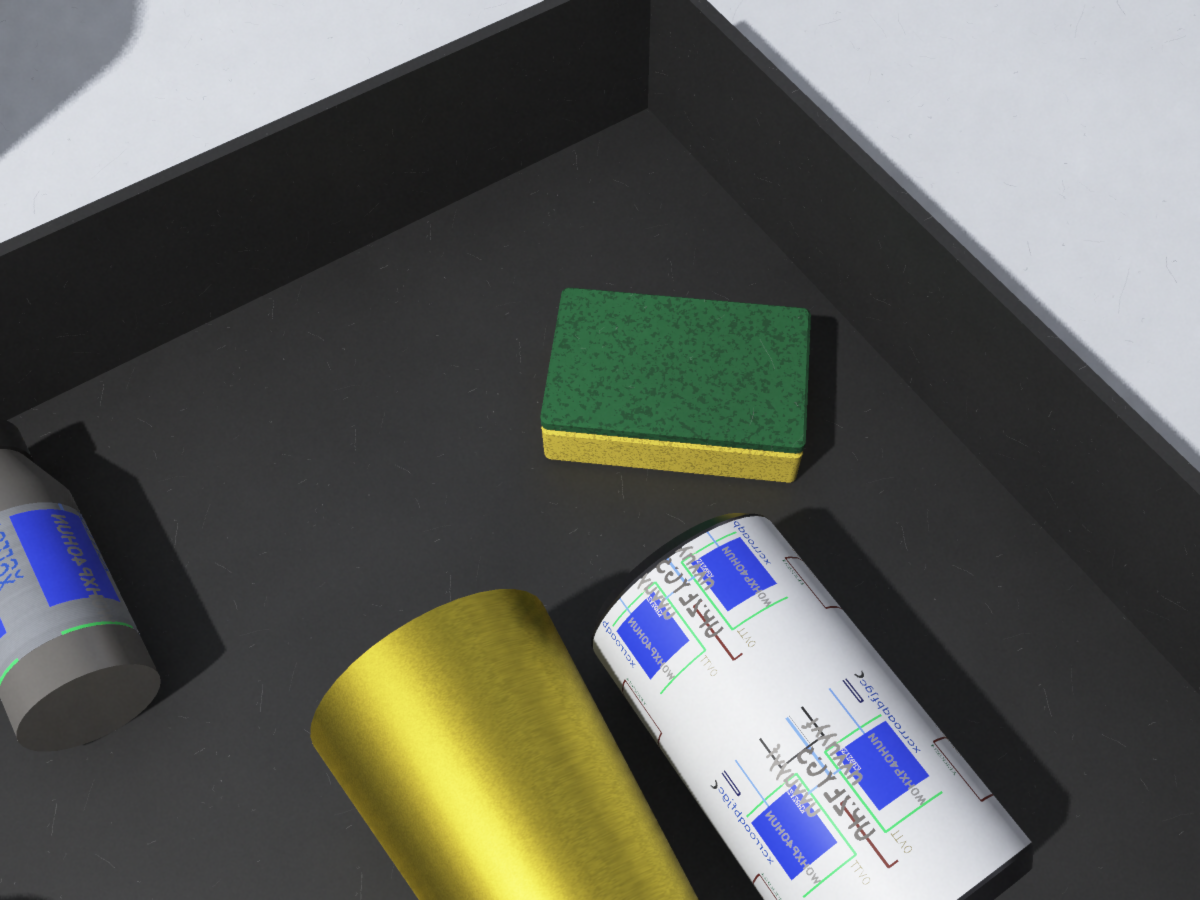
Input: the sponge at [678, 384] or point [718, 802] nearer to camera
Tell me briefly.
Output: Measured from the camera, the closer of the sponge at [678, 384] and point [718, 802] is point [718, 802].
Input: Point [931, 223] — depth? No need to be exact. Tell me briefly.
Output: From the viewpoint of this photo, point [931, 223] is 0.38 m away.
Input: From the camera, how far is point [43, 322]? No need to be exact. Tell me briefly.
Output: From the lens, point [43, 322] is about 0.41 m away.
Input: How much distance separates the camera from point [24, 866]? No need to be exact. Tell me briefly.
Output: Seen from the camera, point [24, 866] lies at a depth of 0.36 m.
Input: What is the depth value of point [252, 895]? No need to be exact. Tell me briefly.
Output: The distance between the lens and point [252, 895] is 0.35 m.
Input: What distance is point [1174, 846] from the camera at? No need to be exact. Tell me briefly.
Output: Point [1174, 846] is at a depth of 0.35 m.
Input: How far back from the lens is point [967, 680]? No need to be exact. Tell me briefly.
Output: Point [967, 680] is at a depth of 0.38 m.
